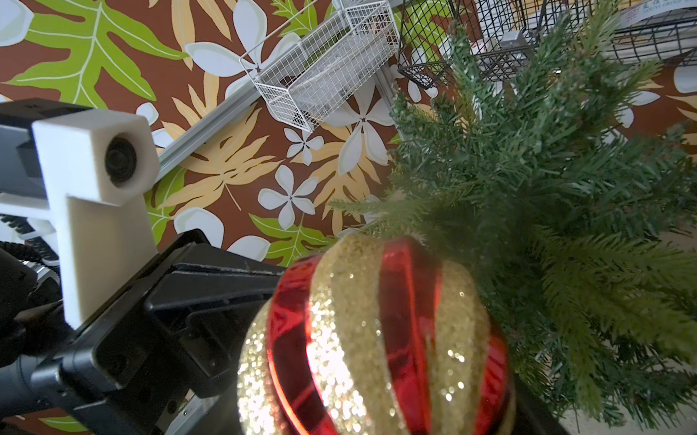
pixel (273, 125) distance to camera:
66.7 cm
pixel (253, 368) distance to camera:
6.7 cm
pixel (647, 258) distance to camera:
13.8 cm
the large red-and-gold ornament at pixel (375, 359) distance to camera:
5.9 cm
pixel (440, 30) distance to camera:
54.5 cm
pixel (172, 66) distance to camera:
55.5 cm
